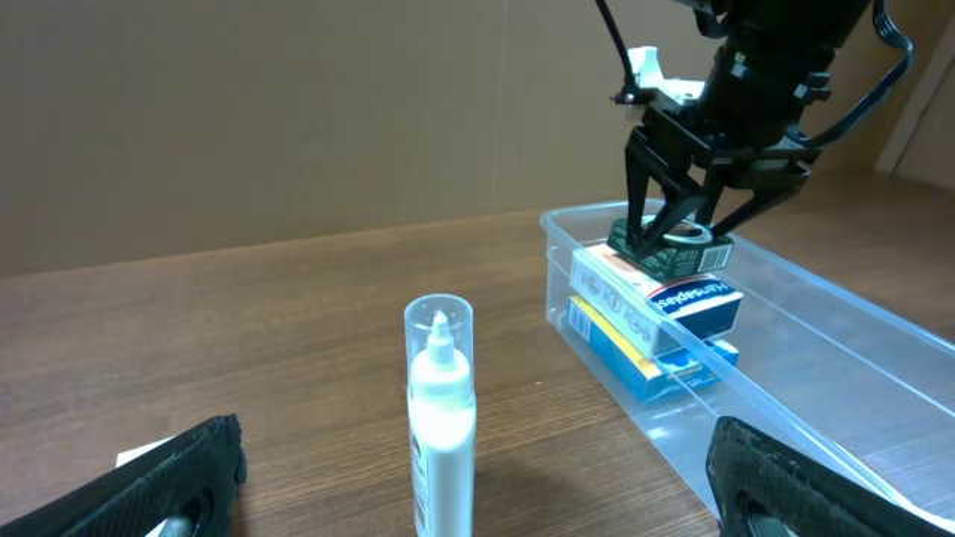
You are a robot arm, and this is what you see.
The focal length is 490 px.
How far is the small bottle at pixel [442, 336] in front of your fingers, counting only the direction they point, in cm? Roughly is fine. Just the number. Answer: 9
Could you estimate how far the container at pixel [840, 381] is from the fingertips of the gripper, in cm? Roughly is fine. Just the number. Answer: 41
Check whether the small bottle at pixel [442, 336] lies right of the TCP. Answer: Nope
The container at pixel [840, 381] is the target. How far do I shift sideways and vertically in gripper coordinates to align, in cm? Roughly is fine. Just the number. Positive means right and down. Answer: [29, 17]
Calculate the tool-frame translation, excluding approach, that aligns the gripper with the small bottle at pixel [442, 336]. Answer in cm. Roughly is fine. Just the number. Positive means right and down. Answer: [-1, 4]
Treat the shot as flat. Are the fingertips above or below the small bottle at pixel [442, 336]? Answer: Below
